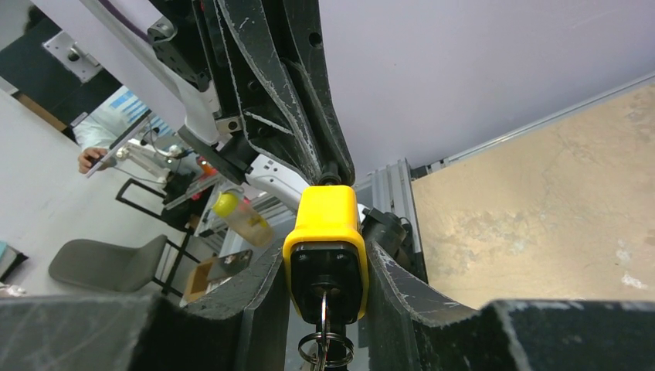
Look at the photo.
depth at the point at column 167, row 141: 125.9 centimetres
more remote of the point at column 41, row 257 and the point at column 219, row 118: the point at column 41, row 257
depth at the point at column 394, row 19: 58.6 centimetres
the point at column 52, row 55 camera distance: 88.6 centimetres
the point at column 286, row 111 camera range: 17.1 centimetres
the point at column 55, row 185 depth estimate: 223.5 centimetres
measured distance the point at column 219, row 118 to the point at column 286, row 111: 6.9 centimetres
